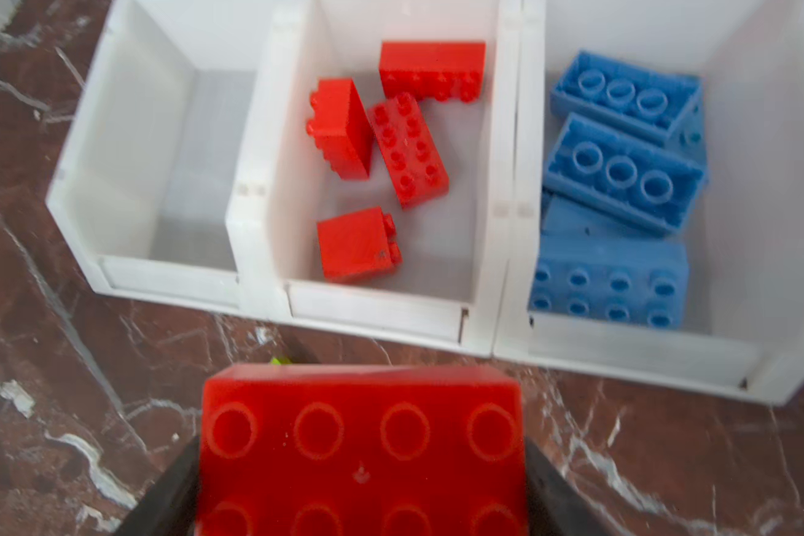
1. Hey, how wide's the studs-up brick at (401, 131)?
A) 0.031 m
B) 0.010 m
C) 0.018 m
A
2. Tell me how long the studs-up brick at (401, 131) is, end to end.
A) 0.015 m
B) 0.031 m
C) 0.065 m
D) 0.007 m
C
3. Where along the depth axis is the studs-up brick at (401, 131), counting from the camera?
A) 0.256 m
B) 0.446 m
C) 0.776 m
D) 1.353 m
A
